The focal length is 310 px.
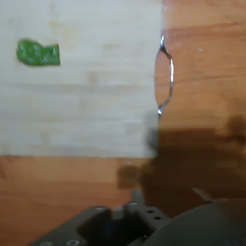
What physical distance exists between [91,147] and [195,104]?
0.173m

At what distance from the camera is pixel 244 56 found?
0.461 meters

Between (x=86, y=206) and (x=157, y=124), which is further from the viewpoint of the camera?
(x=86, y=206)

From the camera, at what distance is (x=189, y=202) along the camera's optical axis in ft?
1.649

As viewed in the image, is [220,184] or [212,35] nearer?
[212,35]

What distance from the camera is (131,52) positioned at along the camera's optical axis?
45.2 cm

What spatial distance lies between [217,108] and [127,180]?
0.595ft

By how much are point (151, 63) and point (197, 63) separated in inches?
2.81

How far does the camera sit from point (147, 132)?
1.554 feet

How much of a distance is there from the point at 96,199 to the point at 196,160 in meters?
0.174

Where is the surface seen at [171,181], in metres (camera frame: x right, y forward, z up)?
(0.077, 0.498, -0.094)

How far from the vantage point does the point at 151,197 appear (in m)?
0.504

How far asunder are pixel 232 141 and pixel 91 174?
0.228m

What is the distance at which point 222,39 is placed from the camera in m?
0.458

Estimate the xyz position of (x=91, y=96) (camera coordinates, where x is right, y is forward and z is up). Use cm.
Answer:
(-4.8, 46.6, 4.1)

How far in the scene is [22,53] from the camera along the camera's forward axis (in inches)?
17.38

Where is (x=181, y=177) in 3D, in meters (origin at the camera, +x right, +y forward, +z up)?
(0.093, 0.496, -0.087)

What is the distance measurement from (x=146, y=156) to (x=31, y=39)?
9.79 inches

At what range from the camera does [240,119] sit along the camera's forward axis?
1.565 feet

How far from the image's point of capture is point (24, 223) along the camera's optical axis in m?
0.522
